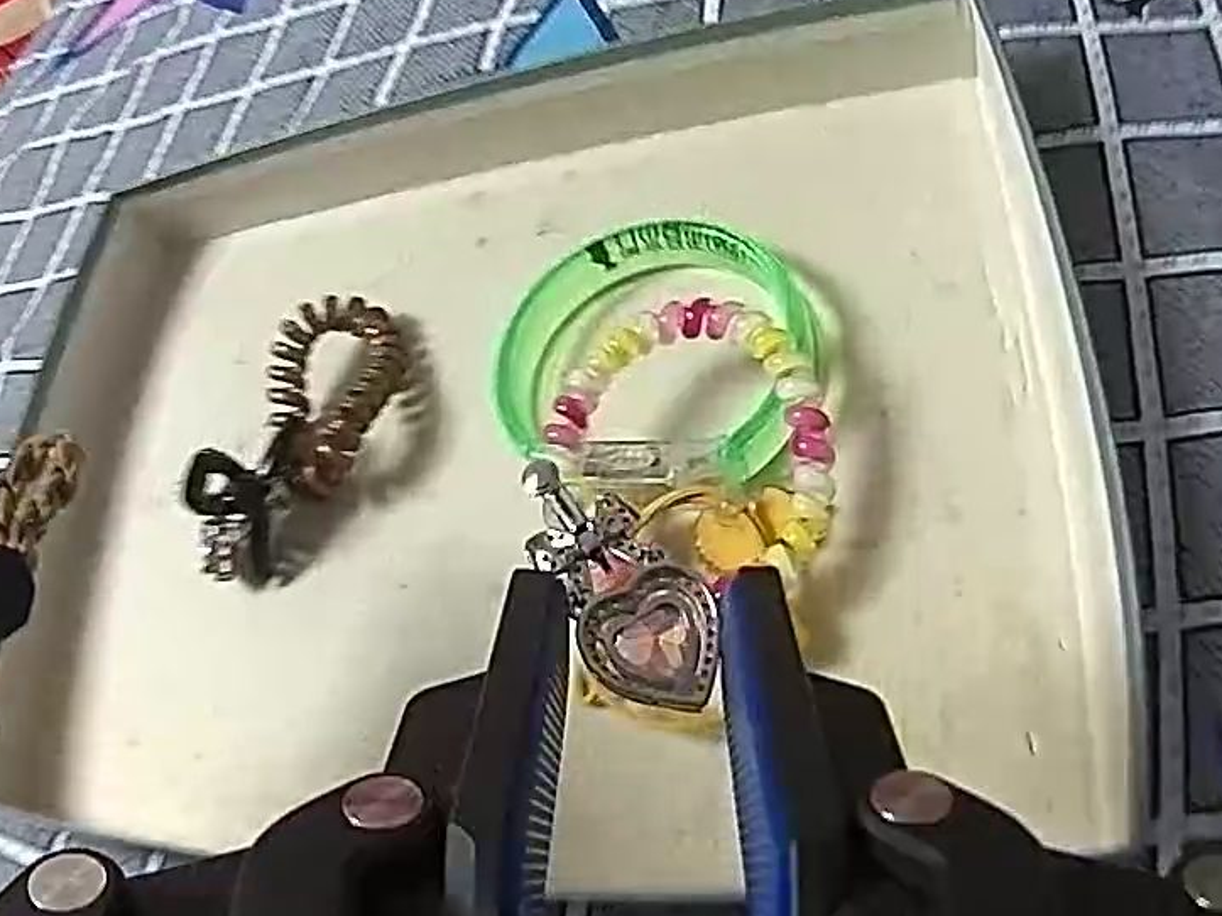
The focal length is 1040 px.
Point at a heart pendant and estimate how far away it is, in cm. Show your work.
Position in the image: (649, 643)
Opposite edges: (647, 565), (647, 705)
Span in the image = 705 - 565 = 140 px
Actual span ≈ 1.9 cm
Distance from the camera = focal length · actual span / span in the image = 1040 · 1.9 / 140 = 14.1 cm
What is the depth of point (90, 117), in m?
0.439
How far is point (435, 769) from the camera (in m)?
0.085
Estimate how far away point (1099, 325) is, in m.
0.224
